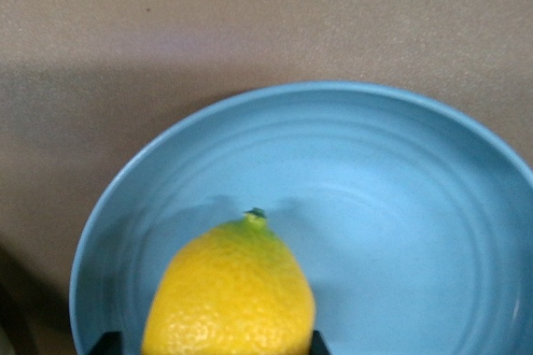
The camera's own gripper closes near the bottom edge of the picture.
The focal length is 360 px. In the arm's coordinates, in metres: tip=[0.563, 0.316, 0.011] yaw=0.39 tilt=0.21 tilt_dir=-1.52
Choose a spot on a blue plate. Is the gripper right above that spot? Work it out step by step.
Blue plate: pixel (402, 262)
Where the gripper would land: (215, 328)
Error right in the image ≈ 0.079 m
Error up in the image ≈ 0.040 m
Image right, in the arm's axes = (cos(yaw), sin(yaw)) = (cos(0.39), sin(0.39)) = (0.925, 0.380)
Image up, in the arm's axes = (-sin(yaw), cos(yaw)) = (-0.380, 0.925)
Move = error right × image right + error up × image up = 0.079 × (0.925, 0.380) + 0.040 × (-0.380, 0.925) = (0.058, 0.067) m
New position = tip + move = (0.563, 0.316) + (0.058, 0.067) = (0.621, 0.383) m
Length of the move = √(0.058² + 0.067²) = 0.089 m
Lined up (within 0.02 m)? 0.089 ≥ 0.02, so no
